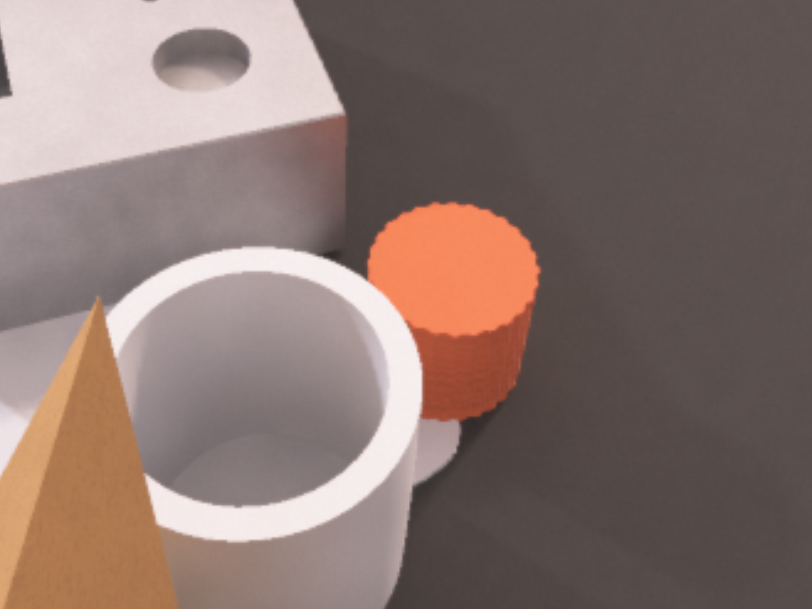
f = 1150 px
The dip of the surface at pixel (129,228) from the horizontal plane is 90 deg.
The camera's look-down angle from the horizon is 53 deg.
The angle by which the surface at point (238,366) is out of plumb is 1 deg.
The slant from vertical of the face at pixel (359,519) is 0 deg.
